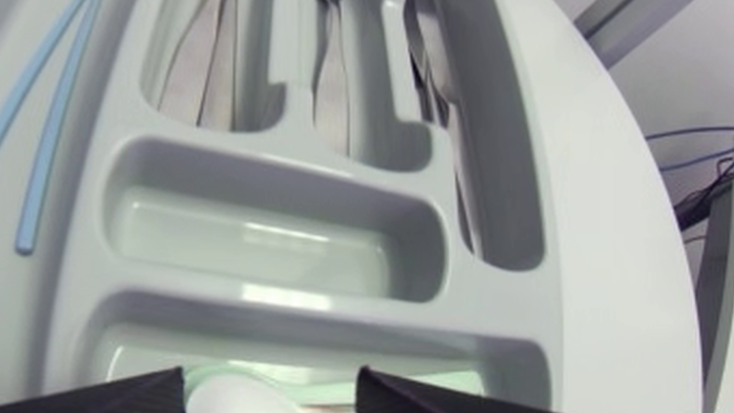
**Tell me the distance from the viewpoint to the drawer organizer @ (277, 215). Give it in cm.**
About 18.9 centimeters

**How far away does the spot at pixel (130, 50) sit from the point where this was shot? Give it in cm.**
About 15.5 centimeters

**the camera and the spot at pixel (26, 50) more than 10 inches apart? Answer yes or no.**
No

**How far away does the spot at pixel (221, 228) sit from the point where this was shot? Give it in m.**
About 0.181 meters

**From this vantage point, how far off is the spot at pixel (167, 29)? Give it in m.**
About 0.219 meters

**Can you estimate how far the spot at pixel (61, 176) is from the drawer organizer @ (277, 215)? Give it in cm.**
About 8.9 centimeters

